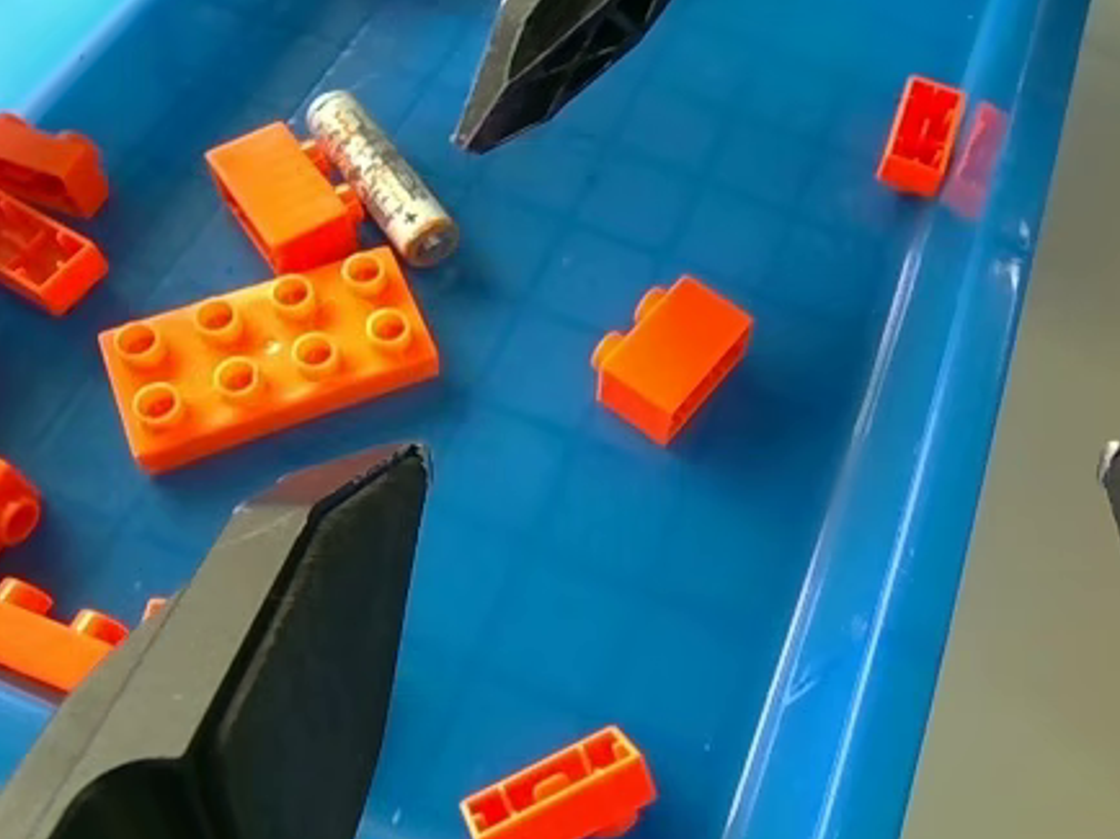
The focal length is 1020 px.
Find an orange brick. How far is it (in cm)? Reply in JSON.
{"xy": [218, 373], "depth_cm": 18.9}
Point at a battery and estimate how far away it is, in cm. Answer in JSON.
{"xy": [396, 197], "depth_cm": 21.3}
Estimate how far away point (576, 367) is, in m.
0.214
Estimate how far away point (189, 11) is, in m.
0.245
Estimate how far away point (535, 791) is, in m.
0.163
